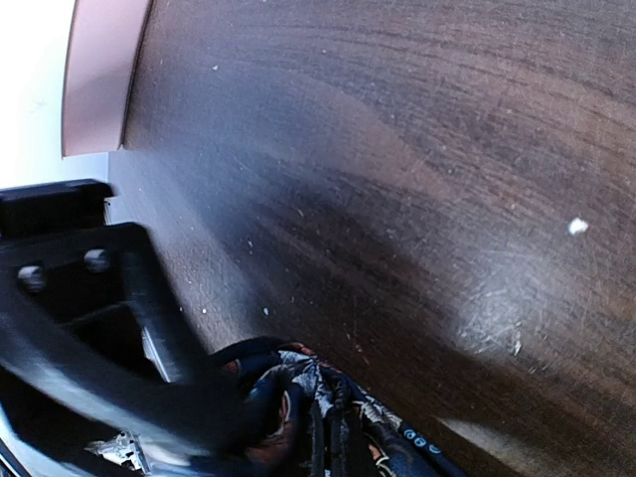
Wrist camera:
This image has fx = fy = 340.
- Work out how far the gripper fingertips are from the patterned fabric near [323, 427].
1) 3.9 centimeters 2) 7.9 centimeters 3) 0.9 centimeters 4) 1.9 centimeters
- 4) 1.9 centimeters
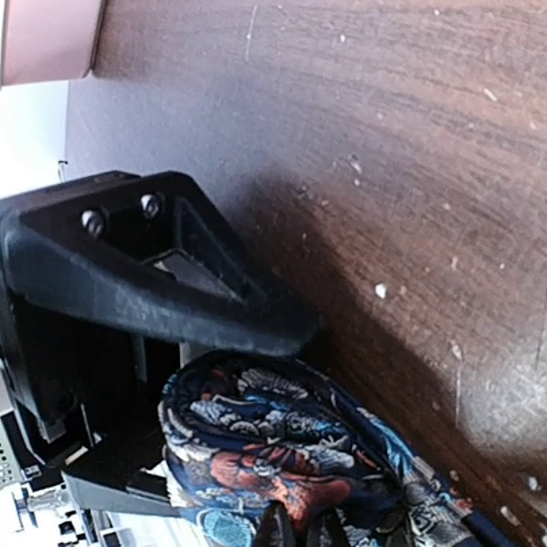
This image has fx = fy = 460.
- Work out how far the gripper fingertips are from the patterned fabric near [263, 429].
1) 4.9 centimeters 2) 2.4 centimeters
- 2) 2.4 centimeters
